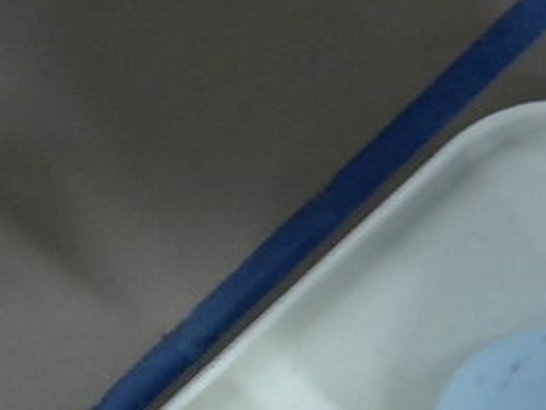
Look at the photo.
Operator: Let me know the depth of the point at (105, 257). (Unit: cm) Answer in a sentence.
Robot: The estimated depth of the point at (105, 257) from the camera is 23.5 centimeters.
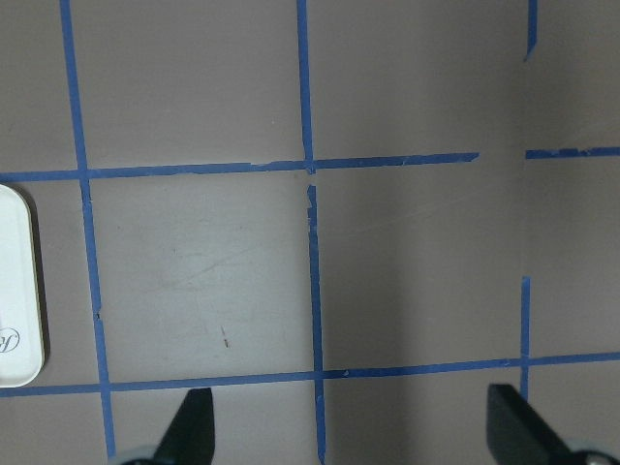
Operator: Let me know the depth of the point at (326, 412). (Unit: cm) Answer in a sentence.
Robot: The estimated depth of the point at (326, 412) from the camera is 52.4 centimeters.
